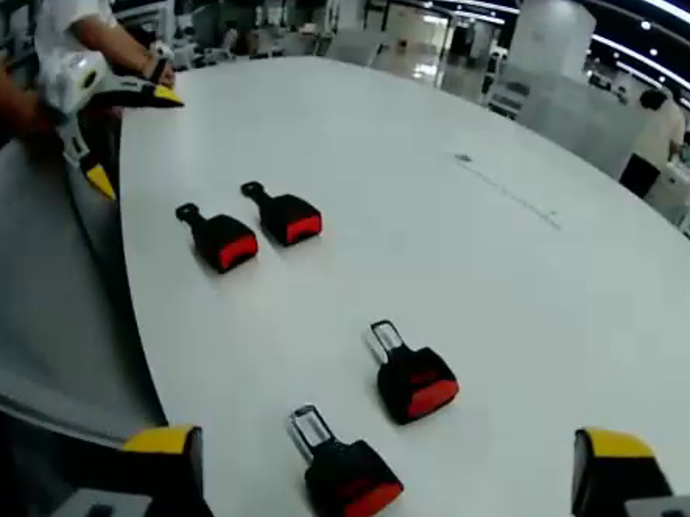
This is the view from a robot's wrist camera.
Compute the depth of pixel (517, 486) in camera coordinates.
~17 centimeters

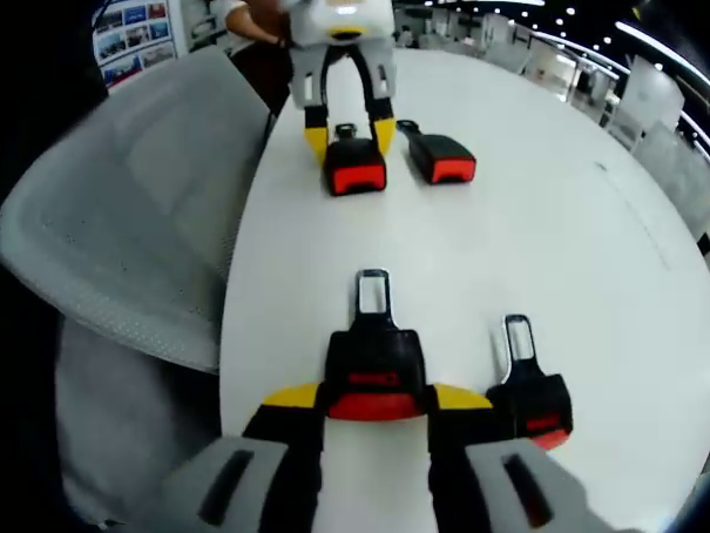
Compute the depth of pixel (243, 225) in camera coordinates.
~21 centimeters

